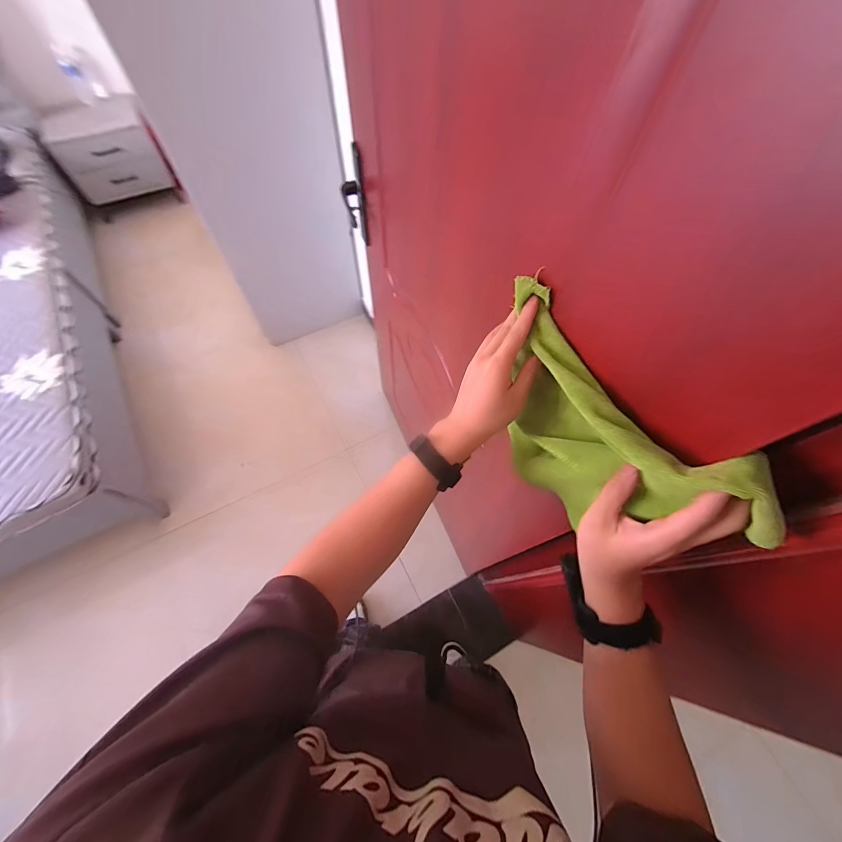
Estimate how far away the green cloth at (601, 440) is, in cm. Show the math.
Endpoints: (513, 307), (784, 517)
Real size ~ 33.5 cm
Apparent size = sqrt((784 - 513)**2 + (517 - 307)**2) = 343 px
Focal length ~ 360 px
Distance = focal length * real size / apparent size = 360 * 33.5 / 343 = 35.2 cm
